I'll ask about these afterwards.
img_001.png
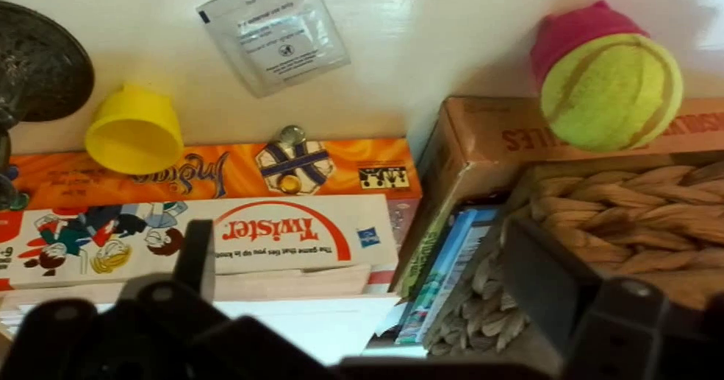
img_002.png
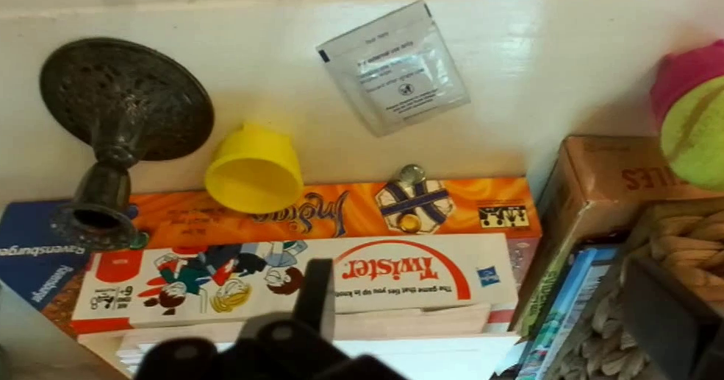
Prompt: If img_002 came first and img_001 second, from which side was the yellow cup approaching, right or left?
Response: right

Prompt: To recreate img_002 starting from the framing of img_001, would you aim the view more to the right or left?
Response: left

